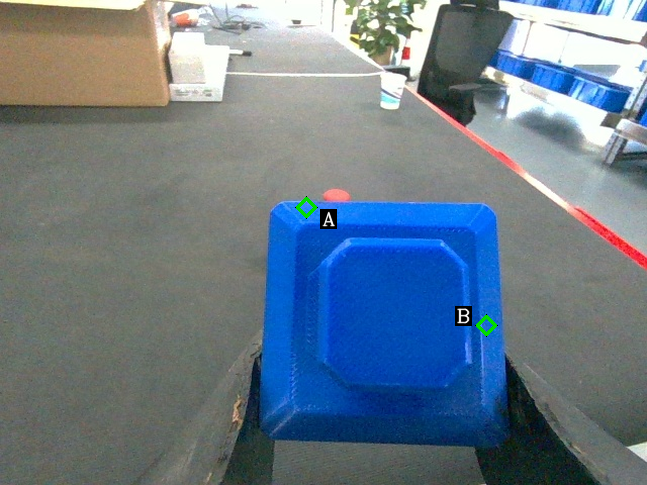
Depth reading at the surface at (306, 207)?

Roughly 86 mm.

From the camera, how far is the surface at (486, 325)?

Depth: 77 mm.

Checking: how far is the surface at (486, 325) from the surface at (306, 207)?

That's roughly 43 mm.

